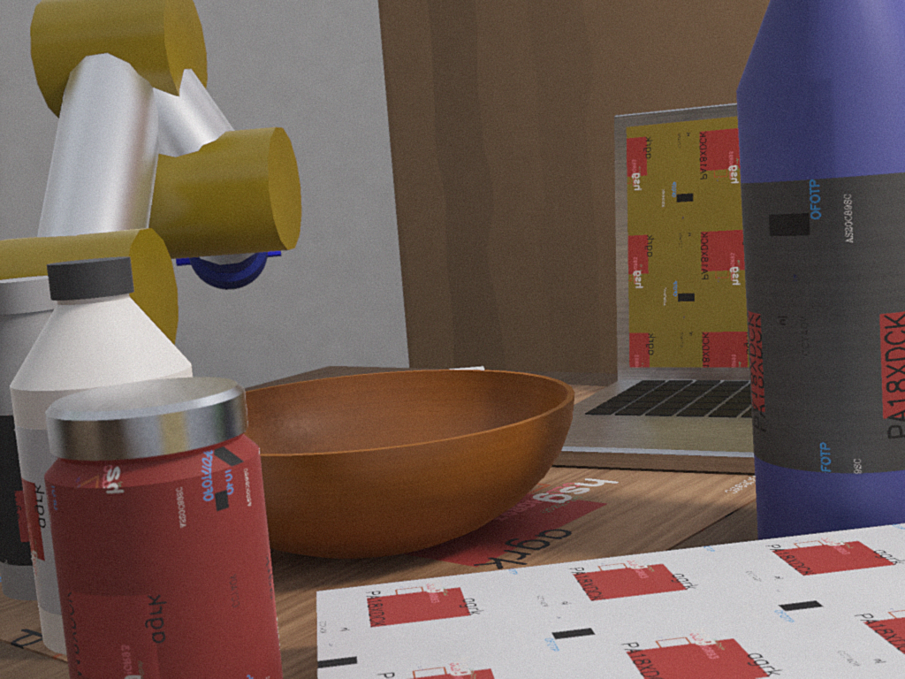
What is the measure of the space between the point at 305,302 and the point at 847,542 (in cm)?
291.4

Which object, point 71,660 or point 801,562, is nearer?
point 71,660

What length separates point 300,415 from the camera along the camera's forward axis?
638 mm

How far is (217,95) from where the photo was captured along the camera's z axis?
3.11 m

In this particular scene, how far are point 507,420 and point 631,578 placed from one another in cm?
21.6

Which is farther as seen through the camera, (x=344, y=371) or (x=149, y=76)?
(x=344, y=371)

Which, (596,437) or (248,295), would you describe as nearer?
(596,437)

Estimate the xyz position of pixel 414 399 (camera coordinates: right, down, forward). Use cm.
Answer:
(-2.1, 3.2, 64.6)

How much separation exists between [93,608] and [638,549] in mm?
249

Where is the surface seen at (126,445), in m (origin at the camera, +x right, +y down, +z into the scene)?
(-0.087, 0.028, 0.322)

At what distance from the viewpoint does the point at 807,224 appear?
1.454 feet

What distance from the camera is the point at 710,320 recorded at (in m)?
0.81

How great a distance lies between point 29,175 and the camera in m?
2.87

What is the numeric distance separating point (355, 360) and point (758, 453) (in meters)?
2.92

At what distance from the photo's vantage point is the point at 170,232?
831mm

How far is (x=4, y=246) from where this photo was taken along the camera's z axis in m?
0.75

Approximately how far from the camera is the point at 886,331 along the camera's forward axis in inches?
17.36
